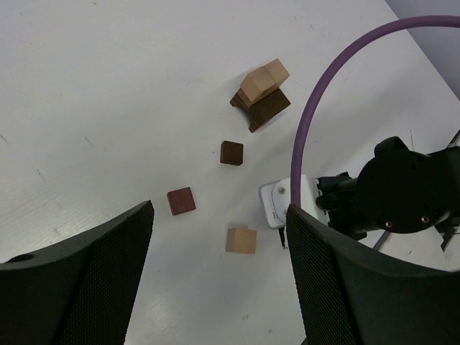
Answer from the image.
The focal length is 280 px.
[request] If a vertical line through the gripper splits the frame and I delete the piece lacking the tower, is it the right or left piece that gets deleted?
[reply] left
[request] Ranking the objects by how close they appear to the image's bottom edge, closest first, does the tower rank above the dark brown cube at 231,152?
[reply] no
[request] To slide the reddish-brown cube at 181,200 horizontally in the image until it touches the tower, which way does the reddish-brown cube at 181,200 move, left or right?
[reply] right
[request] If the wrist camera were remounted upside down, on which side of the gripper would the reddish-brown cube at 181,200 show up in its photos, right or left?
[reply] right
